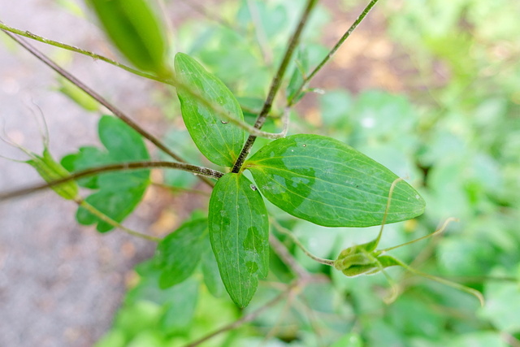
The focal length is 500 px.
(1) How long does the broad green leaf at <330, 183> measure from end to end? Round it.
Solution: About 5 centimeters.
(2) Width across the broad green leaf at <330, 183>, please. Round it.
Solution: About 2 centimeters.
